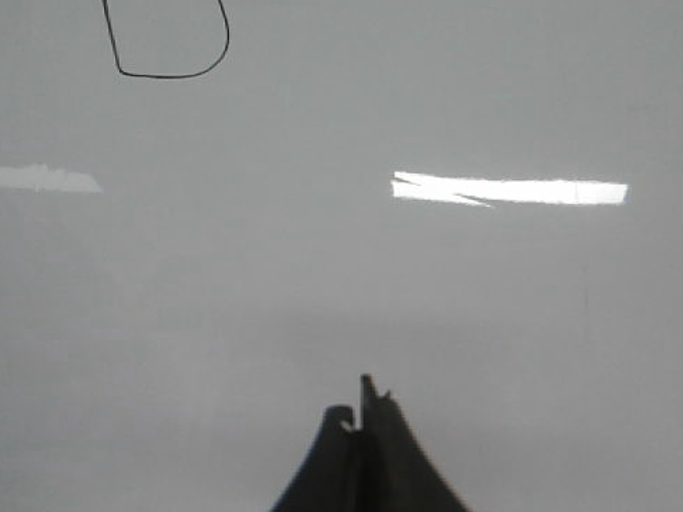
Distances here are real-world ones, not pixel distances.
pixel (417, 200) → pixel (140, 283) length ... 15.8 centimeters
true distance pixel (342, 103) to pixel (315, 154) ... 3.0 centimeters
range to pixel (315, 154) ... 36.1 centimeters
pixel (140, 283) depth estimate ... 37.9 centimeters
sensor-to-pixel (481, 228) distance ... 35.0 centimeters
pixel (13, 312) distance from viewpoint ... 39.2 centimeters
distance from camera to pixel (417, 200) ... 35.4 centimeters
